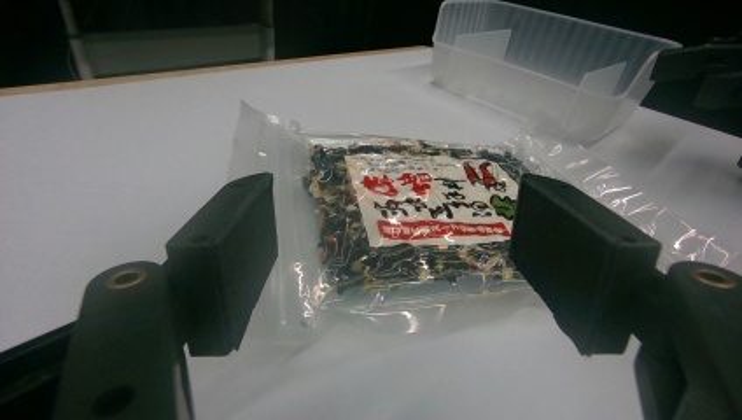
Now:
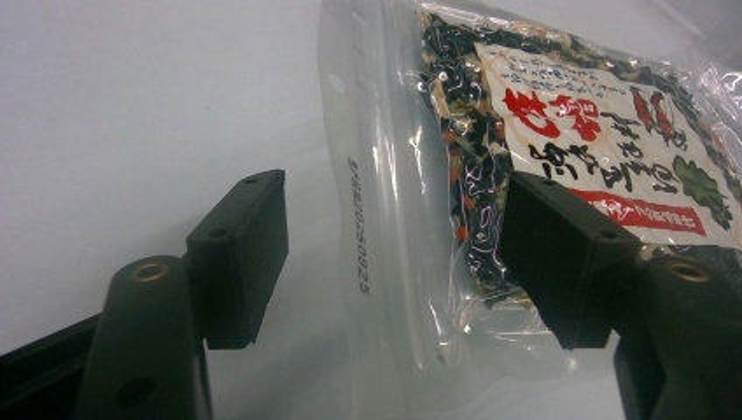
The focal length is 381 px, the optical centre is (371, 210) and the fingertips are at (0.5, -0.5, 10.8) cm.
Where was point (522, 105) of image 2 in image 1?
[375, 183]
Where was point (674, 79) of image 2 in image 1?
[508, 153]
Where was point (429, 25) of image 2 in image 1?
[313, 151]
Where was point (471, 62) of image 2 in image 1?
[339, 165]
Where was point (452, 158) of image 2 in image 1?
[320, 216]
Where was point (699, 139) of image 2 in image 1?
[516, 184]
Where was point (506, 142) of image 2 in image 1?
[358, 203]
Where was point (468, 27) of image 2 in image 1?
[341, 147]
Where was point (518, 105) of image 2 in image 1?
[373, 183]
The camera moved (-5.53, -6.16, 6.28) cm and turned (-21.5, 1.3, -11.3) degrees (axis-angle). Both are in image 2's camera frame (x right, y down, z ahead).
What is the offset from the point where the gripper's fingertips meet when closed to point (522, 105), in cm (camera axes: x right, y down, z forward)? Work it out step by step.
Match in image 1: (375, 183)
Lens distortion: small
Corrected for the turn = (375, 183) rotated by (21.5, -1.3, 11.3) degrees = (387, 30)
Parallax in x = 387 - 522 = -135 px
Pixels from centre = 387 - 371 = 16 px
Depth = (focal length * move right - pixels from centre * move ahead) / parallax = (381 * (-5.53) - 16 * 6.28) / (-135) = (-2106.93 - 100.48) / (-135) = -2207.41 / (-135) = 16.4 cm
Right of the camera = (x - centre x) * depth / focal length = (522 - 371) * 16.4 / 381 = 6.5 cm
Down from the camera = (y - centre y) * depth / focal length = (105 - 210) * 16.4 / 381 = -4.5 cm
From the fingertips = (right, down, depth) - fingertips = (6.5, -4.5, 16.4) - (0.5, -0.5, 10.8) = (6.0, -4.0, 5.6) cm
If I closed now, would that point be between the fingertips? no
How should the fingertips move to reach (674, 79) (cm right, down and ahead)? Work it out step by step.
Match in image 1: (508, 153)
Lens distortion: small
Corrected for the turn = (508, 153) rotated by (21.5, -1.3, 11.3) degrees = (539, 25)
Parallax in x = 539 - 674 = -135 px
Pixels from centre = 539 - 371 = 168 px
Depth = (focal length * move right - pixels from centre * move ahead) / parallax = (381 * (-5.53) - 168 * 6.28) / (-135) = (-2106.93 - 1055.04) / (-135) = -3161.97 / (-135) = 23.4 cm
Right of the camera ≈ 18.8 cm
Down from the camera ≈ -8.2 cm
From the fingertips = (right, down, depth) - fingertips = (18.8, -8.2, 23.4) - (0.5, -0.5, 10.8) = (18.3, -7.7, 12.6) cm
If I closed now, would that point be between the fingertips? no
